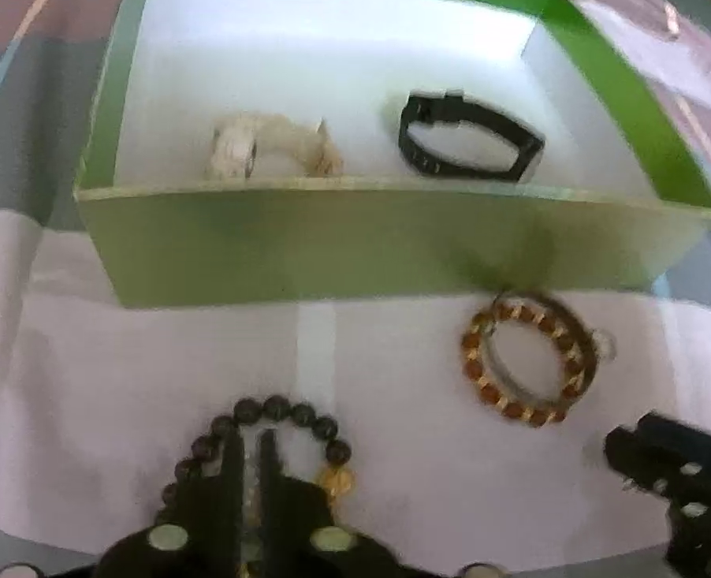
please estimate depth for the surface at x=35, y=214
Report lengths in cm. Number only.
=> 18.1
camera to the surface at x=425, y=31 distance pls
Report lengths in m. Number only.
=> 0.302
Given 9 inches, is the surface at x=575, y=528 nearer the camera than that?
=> yep
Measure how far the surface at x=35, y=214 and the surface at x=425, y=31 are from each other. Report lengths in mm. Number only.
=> 270
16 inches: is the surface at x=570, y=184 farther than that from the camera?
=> nope
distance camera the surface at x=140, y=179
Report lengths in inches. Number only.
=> 8.0
